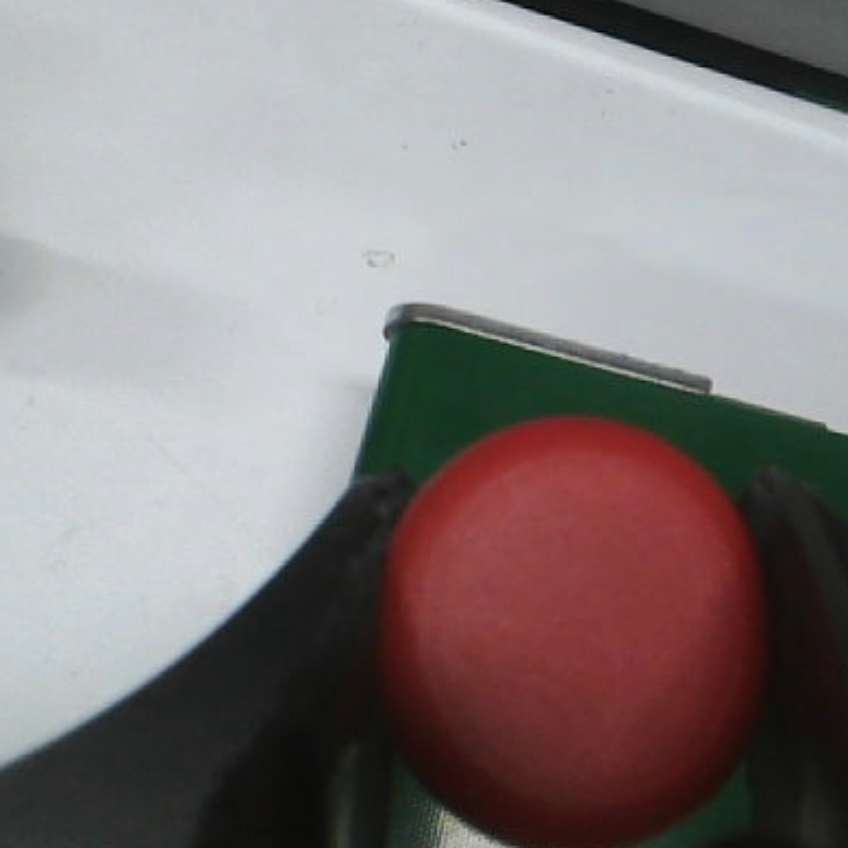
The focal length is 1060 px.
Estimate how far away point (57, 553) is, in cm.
27.7
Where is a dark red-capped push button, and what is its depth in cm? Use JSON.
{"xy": [575, 625], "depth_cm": 9.7}
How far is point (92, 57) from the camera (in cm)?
33.9
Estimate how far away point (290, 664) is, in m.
0.079
